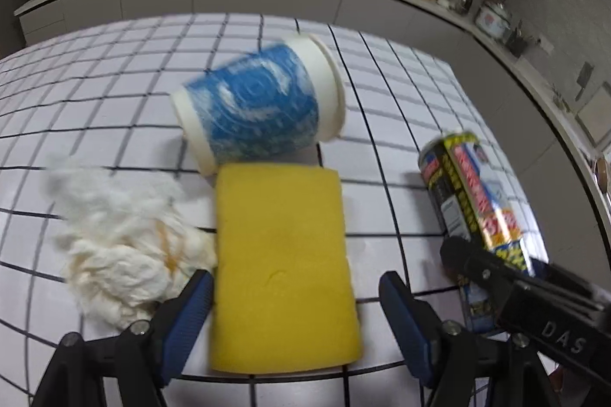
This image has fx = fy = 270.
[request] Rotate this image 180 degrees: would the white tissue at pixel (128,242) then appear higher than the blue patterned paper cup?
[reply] Yes
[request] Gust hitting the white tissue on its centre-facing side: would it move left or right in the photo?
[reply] Left
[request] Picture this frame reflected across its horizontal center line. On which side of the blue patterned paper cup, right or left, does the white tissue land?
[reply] Left
